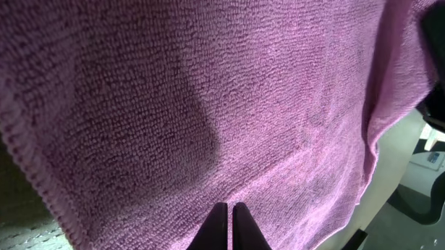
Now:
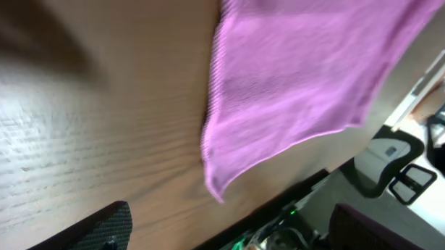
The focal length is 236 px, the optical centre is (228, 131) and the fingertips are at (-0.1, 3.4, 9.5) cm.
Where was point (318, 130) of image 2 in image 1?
[326, 231]
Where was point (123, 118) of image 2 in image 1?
out of view
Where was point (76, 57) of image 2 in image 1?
out of view
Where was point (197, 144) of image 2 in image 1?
out of view
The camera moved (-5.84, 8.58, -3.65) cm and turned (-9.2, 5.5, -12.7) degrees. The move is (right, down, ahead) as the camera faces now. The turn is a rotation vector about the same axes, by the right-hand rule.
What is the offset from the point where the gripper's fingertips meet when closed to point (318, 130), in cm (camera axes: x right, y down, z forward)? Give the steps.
Same point in image 1: (326, 231)
Lens distortion: small
With the camera's turn undone = (326, 231) rotated by (9.2, -5.5, 12.7) degrees = (278, 202)
Disparity in y = 202 - 130 = 72 px
Pixels from centre = 202 - 131 = 71 px
Depth = (focal length * move down - pixels from centre * move ahead) / disparity = (236 * 8.58 - 71 * (-3.65)) / 72 = (2024.88 - (-259.15)) / 72 = 2284.03 / 72 = 31.7 cm
Right of the camera = (x - centre x) * depth / focal length = (318 - 228) * 31.7 / 236 = 12.1 cm
Down from the camera = (y - centre y) * depth / focal length = (130 - 131) * 31.7 / 236 = -0.1 cm
Offset = (right, down, depth) - fingertips = (12.1, -0.1, 31.7) - (-0.1, 3.4, 9.5) = (12.2, -3.5, 22.2) cm
Is that point where the fingertips would close? no
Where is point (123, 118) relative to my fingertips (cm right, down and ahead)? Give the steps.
Same point in image 1: out of view, so can't triangulate
Depth ≈ 12.8 cm
Right of the camera = (x - centre x) * depth / focal length = (123 - 228) * 12.8 / 236 = -5.7 cm
Down from the camera = (y - centre y) * depth / focal length = (118 - 131) * 12.8 / 236 = -0.7 cm
Offset = (right, down, depth) - fingertips = (-5.7, -0.7, 12.8) - (-0.1, 3.4, 9.5) = (-5.6, -4.1, 3.3) cm
Is that point where the fingertips would close? no
